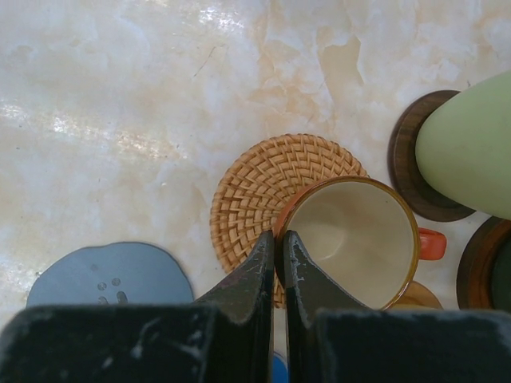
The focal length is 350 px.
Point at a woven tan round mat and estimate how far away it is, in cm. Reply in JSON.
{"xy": [263, 187], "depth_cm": 20.6}
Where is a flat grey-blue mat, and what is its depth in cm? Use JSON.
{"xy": [104, 275], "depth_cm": 19.0}
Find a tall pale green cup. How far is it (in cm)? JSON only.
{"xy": [503, 144], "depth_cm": 14.7}
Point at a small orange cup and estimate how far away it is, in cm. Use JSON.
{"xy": [347, 239], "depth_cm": 18.5}
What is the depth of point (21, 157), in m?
0.178
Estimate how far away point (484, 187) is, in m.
0.166
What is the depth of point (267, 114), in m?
0.208
